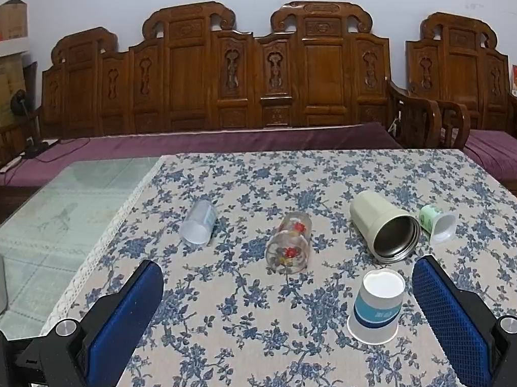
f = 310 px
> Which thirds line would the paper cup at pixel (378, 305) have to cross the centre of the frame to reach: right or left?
left
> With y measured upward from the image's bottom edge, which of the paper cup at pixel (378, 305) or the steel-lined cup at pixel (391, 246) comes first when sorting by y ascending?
the paper cup
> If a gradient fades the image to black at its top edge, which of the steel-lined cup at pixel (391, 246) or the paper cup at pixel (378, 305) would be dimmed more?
the steel-lined cup
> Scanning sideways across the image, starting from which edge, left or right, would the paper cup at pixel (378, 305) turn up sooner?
right
